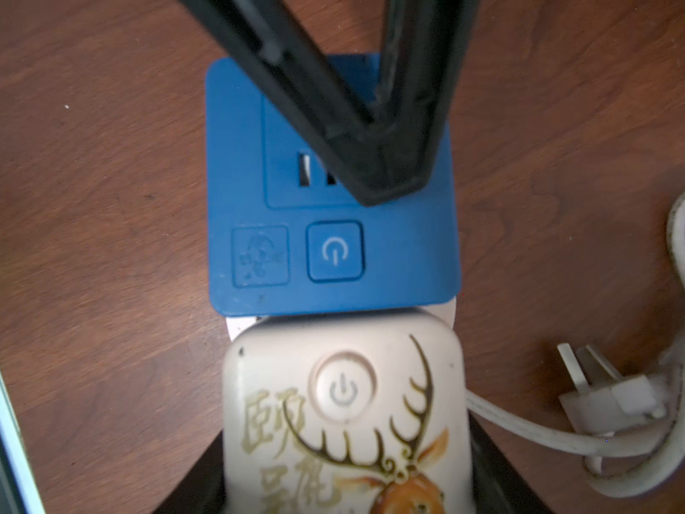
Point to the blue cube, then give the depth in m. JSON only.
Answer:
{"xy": [401, 258], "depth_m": 0.068}

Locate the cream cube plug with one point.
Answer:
(343, 347)

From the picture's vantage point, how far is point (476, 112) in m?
0.149

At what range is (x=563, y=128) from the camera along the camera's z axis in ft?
0.486

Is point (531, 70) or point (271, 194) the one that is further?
point (531, 70)

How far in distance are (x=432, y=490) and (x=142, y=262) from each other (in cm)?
15.6

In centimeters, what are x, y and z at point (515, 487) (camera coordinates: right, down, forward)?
(3.8, 4.7, 6.2)

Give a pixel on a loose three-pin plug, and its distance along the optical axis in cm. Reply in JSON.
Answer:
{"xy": [601, 392], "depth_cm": 12.5}

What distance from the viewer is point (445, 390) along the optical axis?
0.206 feet

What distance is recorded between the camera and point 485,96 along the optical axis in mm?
149

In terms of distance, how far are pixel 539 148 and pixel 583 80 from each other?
44 millimetres

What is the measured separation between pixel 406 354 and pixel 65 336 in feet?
0.571

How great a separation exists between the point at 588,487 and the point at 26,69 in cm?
35.0

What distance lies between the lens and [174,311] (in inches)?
5.89

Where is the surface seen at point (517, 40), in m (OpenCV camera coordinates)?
(0.095, -0.110, 0.150)

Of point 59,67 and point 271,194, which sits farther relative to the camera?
point 59,67

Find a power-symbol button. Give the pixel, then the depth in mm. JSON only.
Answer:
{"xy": [335, 251], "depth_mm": 69}

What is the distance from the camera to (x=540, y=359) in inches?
5.71

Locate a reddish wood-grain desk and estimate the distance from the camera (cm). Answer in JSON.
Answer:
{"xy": [91, 222], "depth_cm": 15.1}

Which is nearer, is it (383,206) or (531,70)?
(383,206)

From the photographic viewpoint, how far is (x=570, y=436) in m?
0.130

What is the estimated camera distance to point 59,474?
0.148 meters
